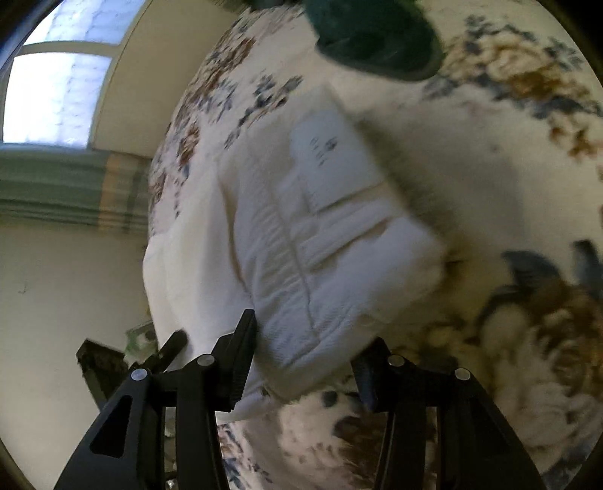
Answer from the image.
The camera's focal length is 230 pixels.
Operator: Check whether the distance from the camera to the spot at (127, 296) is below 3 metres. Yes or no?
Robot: yes
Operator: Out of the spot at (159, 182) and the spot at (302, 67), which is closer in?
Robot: the spot at (302, 67)
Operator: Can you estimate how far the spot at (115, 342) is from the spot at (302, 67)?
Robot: around 2.334 metres
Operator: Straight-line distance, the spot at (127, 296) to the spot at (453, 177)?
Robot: around 2.488 metres
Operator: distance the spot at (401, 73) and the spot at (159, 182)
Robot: around 1.239 metres
